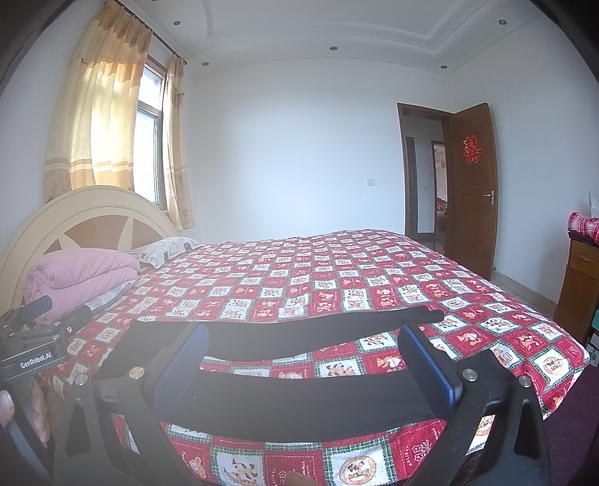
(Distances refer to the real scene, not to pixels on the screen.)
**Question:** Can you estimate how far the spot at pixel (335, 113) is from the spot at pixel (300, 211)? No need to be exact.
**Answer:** 4 ft

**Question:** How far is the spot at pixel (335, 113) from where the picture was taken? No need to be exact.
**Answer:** 7 ft

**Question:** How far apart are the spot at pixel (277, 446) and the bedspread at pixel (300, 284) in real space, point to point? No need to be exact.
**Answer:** 2 ft

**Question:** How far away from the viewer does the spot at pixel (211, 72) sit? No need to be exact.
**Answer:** 7 ft

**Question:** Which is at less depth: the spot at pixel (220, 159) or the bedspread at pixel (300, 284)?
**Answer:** The bedspread at pixel (300, 284)

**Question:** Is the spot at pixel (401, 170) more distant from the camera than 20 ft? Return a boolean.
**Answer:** False

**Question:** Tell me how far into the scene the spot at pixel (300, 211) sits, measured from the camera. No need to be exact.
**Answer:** 8 ft

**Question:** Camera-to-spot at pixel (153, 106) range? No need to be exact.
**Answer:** 5 ft

